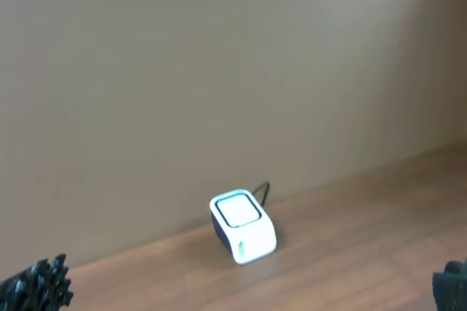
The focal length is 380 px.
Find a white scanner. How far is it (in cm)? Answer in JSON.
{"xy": [242, 225], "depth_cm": 69.9}
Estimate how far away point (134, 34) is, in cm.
67.4
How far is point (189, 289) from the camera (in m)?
0.65
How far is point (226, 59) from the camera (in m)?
0.76
